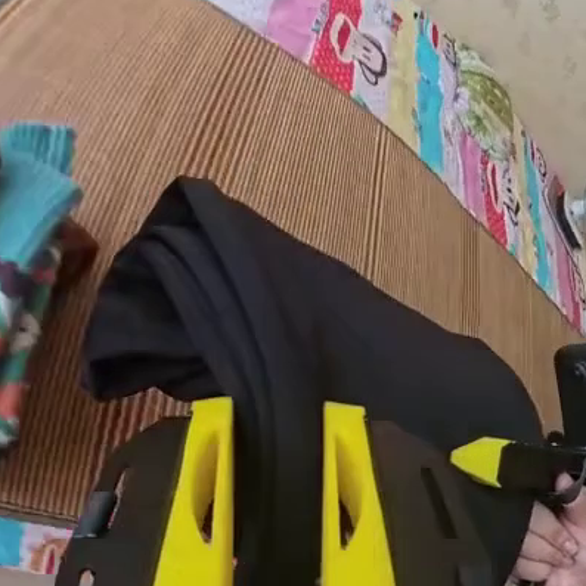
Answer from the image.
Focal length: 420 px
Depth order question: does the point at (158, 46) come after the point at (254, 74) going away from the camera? No.
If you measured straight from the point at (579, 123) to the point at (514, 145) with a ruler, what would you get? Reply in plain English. Approximately 16.6 in.
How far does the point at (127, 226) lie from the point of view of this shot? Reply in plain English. About 19.0 in.
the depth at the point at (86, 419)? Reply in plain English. Somewhere near 15.9 in.
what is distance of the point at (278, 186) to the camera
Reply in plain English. I'd say 26.2 in.
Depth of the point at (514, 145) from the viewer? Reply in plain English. The depth is 58.7 in.
